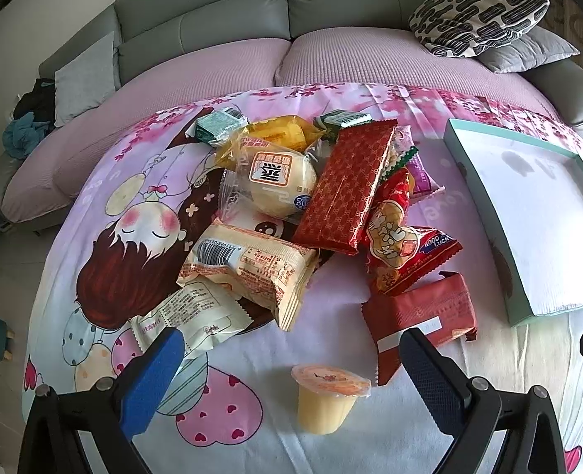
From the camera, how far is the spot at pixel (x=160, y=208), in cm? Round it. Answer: 25 cm
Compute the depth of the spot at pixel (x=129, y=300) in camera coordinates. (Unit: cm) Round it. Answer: 20 cm
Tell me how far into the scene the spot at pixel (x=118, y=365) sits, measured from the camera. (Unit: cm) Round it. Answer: 16 cm
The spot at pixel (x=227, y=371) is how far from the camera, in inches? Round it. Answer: 6 in
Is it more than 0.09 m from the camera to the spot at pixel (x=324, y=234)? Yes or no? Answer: Yes
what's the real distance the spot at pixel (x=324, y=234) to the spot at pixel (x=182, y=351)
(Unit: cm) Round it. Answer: 11 cm
